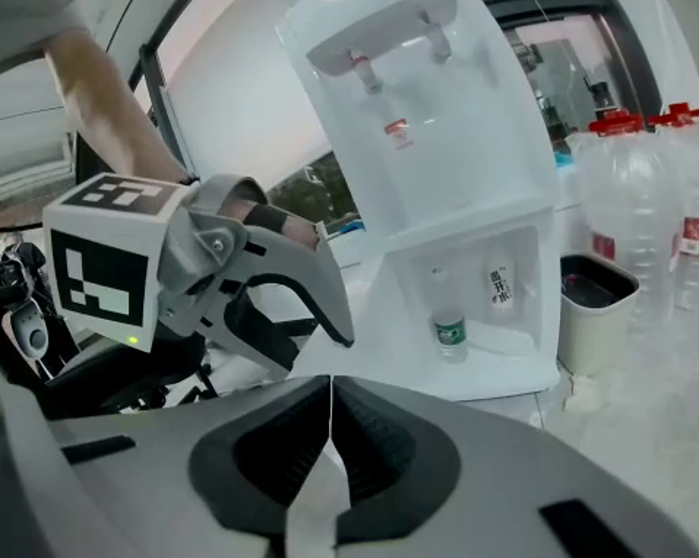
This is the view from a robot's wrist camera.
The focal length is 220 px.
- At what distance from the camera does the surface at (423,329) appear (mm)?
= 467
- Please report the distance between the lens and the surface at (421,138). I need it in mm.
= 288
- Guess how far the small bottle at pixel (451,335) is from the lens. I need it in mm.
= 438
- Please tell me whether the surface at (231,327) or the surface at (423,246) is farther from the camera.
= surface at (423,246)
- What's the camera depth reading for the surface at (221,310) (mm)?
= 119
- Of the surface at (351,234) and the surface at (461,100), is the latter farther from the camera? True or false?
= False
